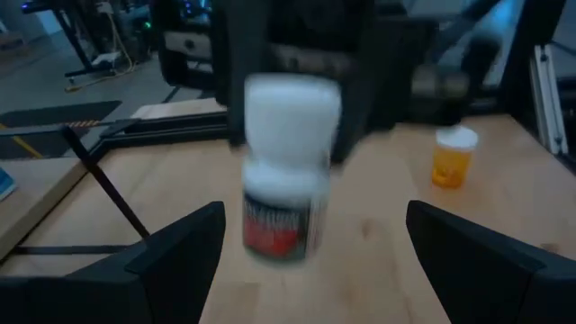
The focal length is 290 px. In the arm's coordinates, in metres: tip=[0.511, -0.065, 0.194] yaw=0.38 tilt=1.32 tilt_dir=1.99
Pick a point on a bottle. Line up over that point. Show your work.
Bottle: pixel (288, 171)
Spot straight below the gripper: (317, 215)
Offset right in the image: about -0.008 m
Offset up in the image: about 0.004 m
Image right, in the arm's axes = (cos(yaw), sin(yaw)) = (cos(0.38), sin(0.38)) = (0.929, 0.371)
Image up, in the arm's axes = (-sin(yaw), cos(yaw)) = (-0.371, 0.929)
Move = offset right * image right + offset up * image up = -0.008 * (0.929, 0.371) + 0.004 * (-0.371, 0.929) = (-0.009, 0.001) m
New position = tip + move = (0.511, -0.065) + (-0.009, 0.001) = (0.502, -0.064) m
Distance to move = sqrt((-0.009)^2 + 0.001^2) = 0.009 m
Lined up already (within 0.02 m)? 0.009 < 0.02, so yes
